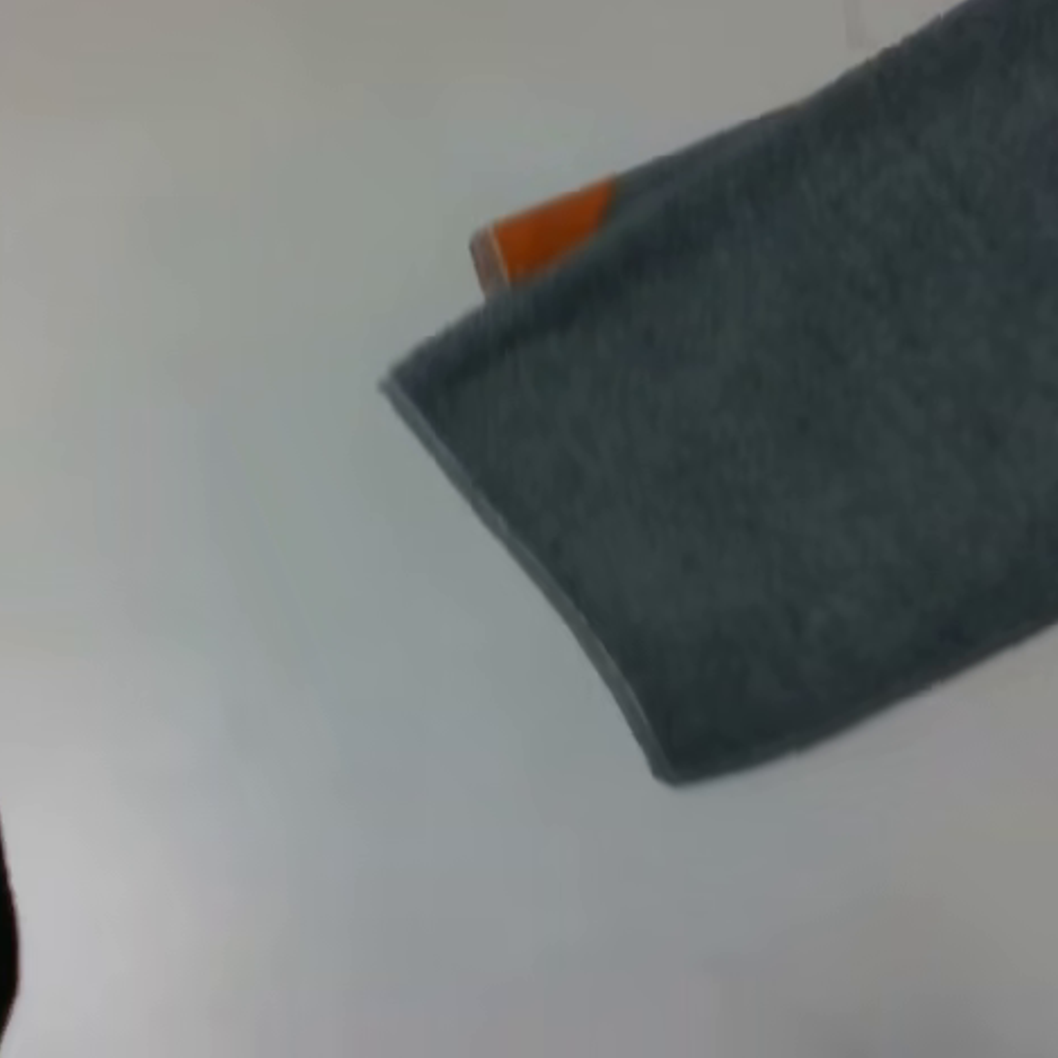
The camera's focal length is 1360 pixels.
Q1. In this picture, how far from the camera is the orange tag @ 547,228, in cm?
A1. 38cm.

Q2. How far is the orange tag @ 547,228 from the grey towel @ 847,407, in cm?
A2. 9cm.

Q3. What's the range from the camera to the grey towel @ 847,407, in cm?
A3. 36cm.

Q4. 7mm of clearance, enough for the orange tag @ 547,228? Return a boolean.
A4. False

